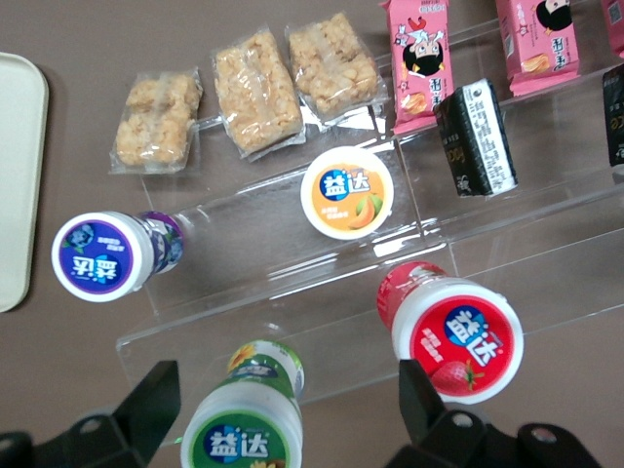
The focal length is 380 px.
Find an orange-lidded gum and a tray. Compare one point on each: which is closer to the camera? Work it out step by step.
Orange-lidded gum: at (345, 192), depth ≈ 21.9 cm
Tray: at (19, 175), depth ≈ 39.1 cm
Comparison: 21.9 < 39.1
Answer: orange-lidded gum
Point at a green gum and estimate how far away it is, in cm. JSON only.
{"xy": [243, 425], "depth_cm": 16.0}
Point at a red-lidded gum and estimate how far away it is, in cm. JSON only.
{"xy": [456, 333], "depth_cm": 16.2}
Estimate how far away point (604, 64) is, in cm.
37.0
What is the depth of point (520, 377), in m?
0.40
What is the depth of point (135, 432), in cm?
10.6
